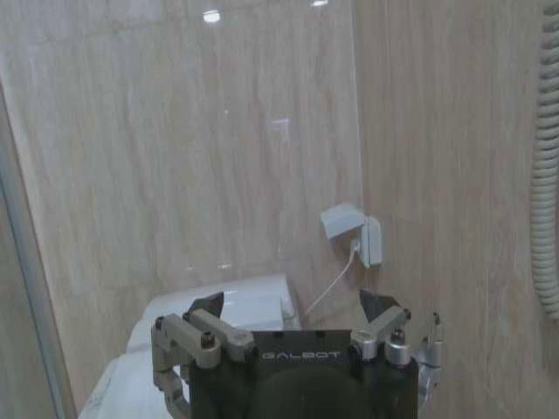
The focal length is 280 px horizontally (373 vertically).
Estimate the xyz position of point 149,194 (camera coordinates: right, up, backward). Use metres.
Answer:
(-0.420, 0.038, -0.909)

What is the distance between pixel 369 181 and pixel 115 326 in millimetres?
916

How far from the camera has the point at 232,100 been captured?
0.88 meters

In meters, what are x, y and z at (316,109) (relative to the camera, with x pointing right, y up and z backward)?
(0.113, 0.237, -0.891)

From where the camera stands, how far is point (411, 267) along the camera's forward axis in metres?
0.62

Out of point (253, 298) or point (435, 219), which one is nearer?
point (435, 219)

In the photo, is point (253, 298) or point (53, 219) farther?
point (53, 219)

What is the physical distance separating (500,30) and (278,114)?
61.6 centimetres

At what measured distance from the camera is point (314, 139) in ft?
2.96

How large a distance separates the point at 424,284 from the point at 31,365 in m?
1.18

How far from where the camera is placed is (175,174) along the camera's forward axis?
0.90 meters

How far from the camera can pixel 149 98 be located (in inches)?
34.30

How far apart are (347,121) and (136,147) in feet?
2.18

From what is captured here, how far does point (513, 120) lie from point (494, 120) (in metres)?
0.03

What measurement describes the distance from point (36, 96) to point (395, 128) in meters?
1.05

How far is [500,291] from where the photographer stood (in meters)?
0.37

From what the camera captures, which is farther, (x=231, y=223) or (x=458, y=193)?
(x=231, y=223)

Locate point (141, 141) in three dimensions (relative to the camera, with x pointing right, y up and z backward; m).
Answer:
(-0.437, 0.160, -0.887)

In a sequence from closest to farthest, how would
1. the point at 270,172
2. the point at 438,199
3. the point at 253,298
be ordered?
the point at 438,199 → the point at 253,298 → the point at 270,172

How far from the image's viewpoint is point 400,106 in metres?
0.61

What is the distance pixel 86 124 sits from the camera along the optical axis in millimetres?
881

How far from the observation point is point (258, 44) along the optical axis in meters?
0.86

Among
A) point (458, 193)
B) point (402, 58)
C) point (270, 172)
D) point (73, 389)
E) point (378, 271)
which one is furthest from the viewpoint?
point (73, 389)
